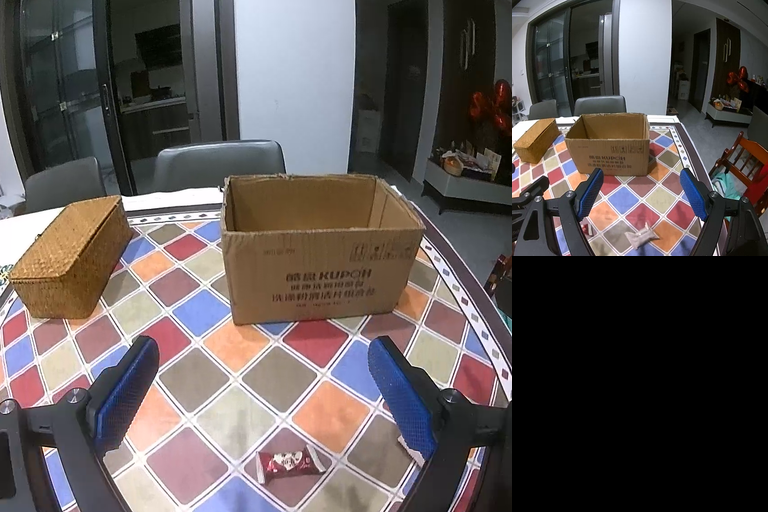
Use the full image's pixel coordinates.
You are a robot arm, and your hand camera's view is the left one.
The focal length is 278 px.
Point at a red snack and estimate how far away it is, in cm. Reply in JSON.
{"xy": [289, 461], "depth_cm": 21.0}
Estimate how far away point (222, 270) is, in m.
0.454
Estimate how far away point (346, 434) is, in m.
0.243
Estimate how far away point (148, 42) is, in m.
2.406
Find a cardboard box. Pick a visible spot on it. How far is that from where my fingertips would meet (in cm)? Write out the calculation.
Where the fingertips would meet: pixel (262, 334), depth ≈ 13.1 cm
Cardboard box: pixel (319, 253), depth ≈ 28.6 cm
Ahead = object depth - fingertip depth = 28.6 - 13.1 = 15.5 cm
Right of the fingertips ≈ 5.9 cm
Down from the fingertips ≈ -4.4 cm
Distance = √(ahead² + right² + down²) = √(15.5² + 5.9² + (-4.4)²) = 17.2 cm
